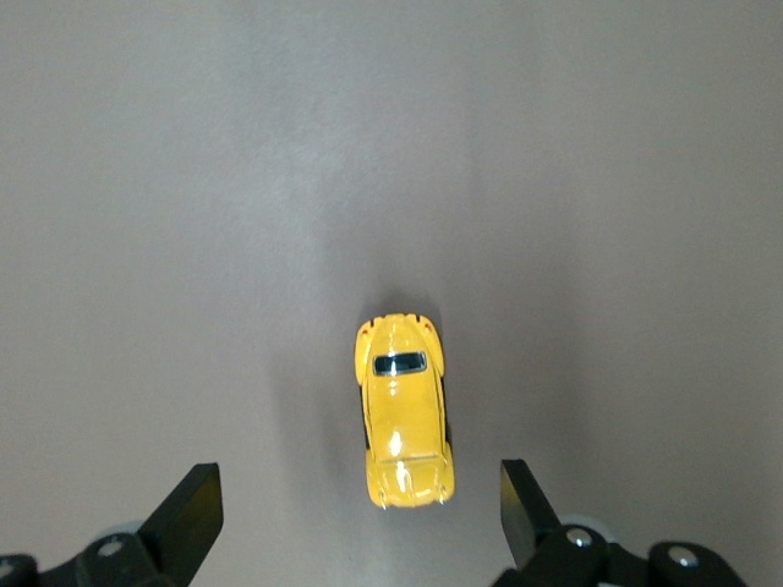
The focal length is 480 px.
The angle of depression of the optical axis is 84°.
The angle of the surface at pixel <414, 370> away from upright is 66°.
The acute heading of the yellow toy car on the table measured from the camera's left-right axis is 85°.
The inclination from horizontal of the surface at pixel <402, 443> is 8°.
